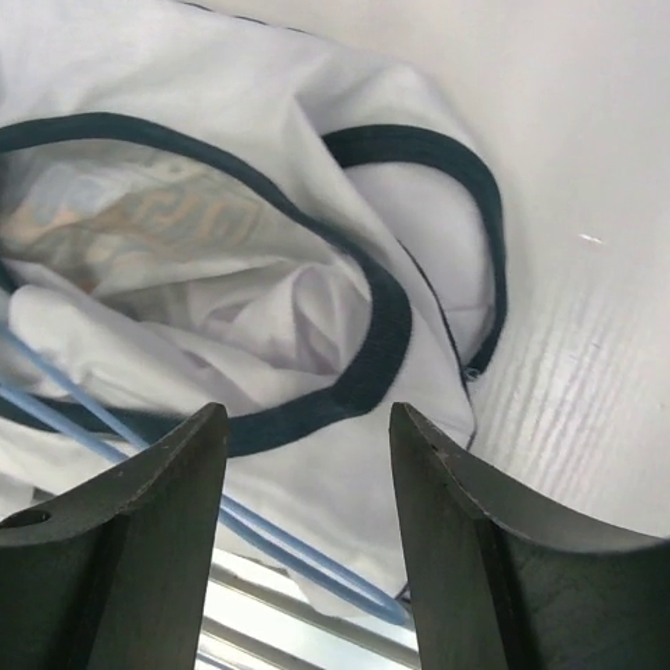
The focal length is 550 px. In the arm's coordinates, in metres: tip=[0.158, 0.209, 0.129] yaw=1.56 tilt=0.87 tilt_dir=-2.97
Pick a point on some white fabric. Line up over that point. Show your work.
White fabric: pixel (176, 293)
Where the gripper would land: (335, 394)
Gap right in the picture ≈ -0.084 m
Gap up in the picture ≈ 0.039 m
Picture right, in the arm's axes = (cos(yaw), sin(yaw)) = (cos(1.56), sin(1.56)) = (0.011, 1.000)
Picture up, in the arm's axes = (-sin(yaw), cos(yaw)) = (-1.000, 0.011)
Move = gap right × picture right + gap up × picture up = -0.084 × (0.011, 1.000) + 0.039 × (-1.000, 0.011) = (-0.040, -0.084) m
Goal = tip + move = (0.158, 0.209) + (-0.040, -0.084) = (0.118, 0.125) m
Distance to move = √((-0.040)² + (-0.084)²) = 0.093 m
Already lined up (within 0.02 m)? 0.093 ≥ 0.02, so no
